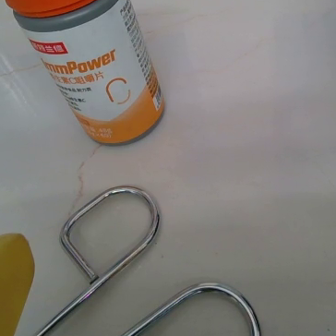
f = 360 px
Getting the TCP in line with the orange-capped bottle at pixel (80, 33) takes 56 millimetres left and 37 millimetres up.
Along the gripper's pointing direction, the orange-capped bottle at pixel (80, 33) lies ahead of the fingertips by 86 millimetres.
